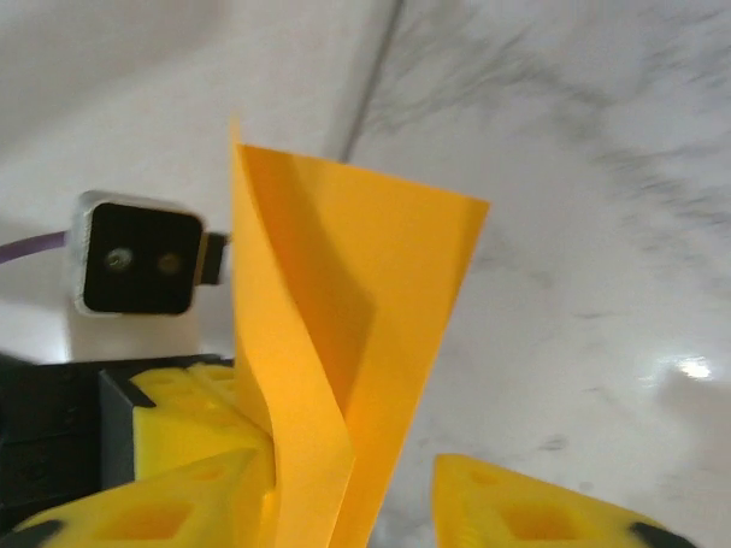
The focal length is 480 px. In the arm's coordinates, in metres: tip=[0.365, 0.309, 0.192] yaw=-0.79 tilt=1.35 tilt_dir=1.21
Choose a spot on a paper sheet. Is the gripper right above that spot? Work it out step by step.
Paper sheet: at (358, 290)
Spot straight below the gripper: right of the image
Gap right in the image: about 0.010 m (measured in the arm's xy plane; from this camera angle, the point appears left of the landing spot)
Gap up in the image: about 0.038 m
Image right, in the arm's axes = (cos(yaw), sin(yaw)) = (cos(-0.79), sin(-0.79)) = (0.704, -0.710)
Image up, in the arm's axes = (-sin(yaw), cos(yaw)) = (0.710, 0.704)
Move = gap right * image right + gap up * image up = 0.010 * (0.704, -0.710) + 0.038 * (0.710, 0.704) = (0.034, 0.020) m
New position = tip + move = (0.365, 0.309) + (0.034, 0.020) = (0.399, 0.329) m
Distance to move = sqrt(0.034^2 + 0.020^2) = 0.039 m
Lined up (within 0.02 m)? 0.039 >= 0.02, so no
